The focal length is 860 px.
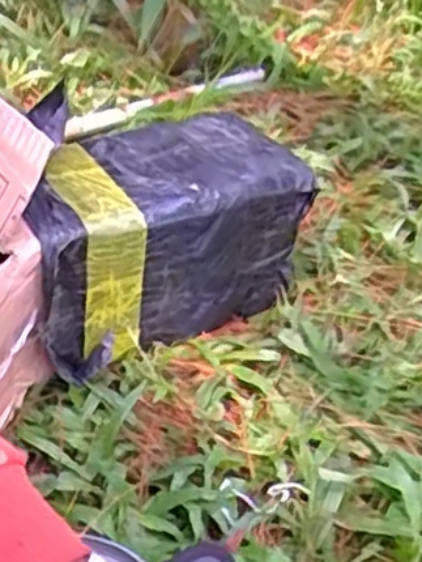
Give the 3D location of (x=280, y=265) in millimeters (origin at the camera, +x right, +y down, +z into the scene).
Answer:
(59, -12, 767)

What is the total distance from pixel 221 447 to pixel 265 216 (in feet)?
0.655

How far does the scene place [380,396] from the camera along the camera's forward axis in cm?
70.9

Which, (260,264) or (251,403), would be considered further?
(260,264)

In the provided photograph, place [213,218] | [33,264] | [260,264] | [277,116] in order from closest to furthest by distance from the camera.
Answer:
[33,264] < [213,218] < [260,264] < [277,116]

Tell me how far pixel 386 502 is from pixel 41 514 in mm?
375

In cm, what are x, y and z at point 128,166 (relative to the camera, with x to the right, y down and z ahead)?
(-6.8, -9.3, 70.8)

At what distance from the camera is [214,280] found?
72.9 centimetres

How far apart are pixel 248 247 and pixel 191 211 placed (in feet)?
0.278

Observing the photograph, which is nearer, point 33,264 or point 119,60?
point 33,264

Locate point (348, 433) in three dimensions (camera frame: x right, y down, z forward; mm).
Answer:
(105, 118, 673)

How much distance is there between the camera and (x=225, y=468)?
617 mm

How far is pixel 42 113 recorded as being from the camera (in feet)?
2.222

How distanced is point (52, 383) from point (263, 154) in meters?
0.259

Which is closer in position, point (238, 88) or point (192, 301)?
point (192, 301)

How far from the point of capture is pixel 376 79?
109.9 centimetres

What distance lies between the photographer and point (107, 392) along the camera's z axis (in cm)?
66.5

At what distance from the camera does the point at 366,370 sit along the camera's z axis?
0.726 meters

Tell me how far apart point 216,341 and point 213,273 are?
0.192 feet

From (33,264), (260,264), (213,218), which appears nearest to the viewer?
(33,264)

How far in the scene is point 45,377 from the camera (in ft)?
2.144

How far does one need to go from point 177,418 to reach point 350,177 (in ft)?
1.317

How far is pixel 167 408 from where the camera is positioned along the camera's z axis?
2.201 ft
